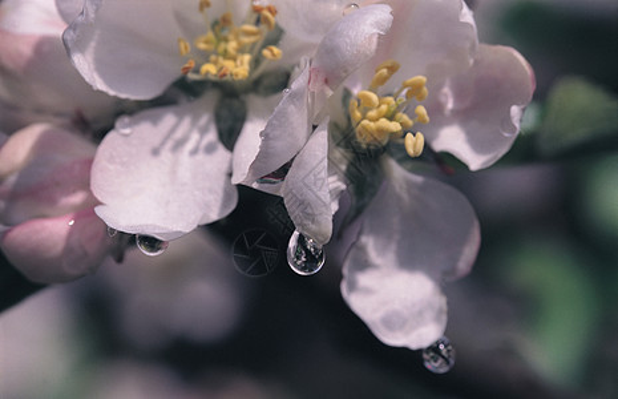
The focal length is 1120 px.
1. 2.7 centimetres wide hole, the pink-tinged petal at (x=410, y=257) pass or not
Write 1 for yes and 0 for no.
1
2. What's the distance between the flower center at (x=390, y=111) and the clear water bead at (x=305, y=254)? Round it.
2 centimetres.
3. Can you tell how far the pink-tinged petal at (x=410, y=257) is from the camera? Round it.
11 centimetres.
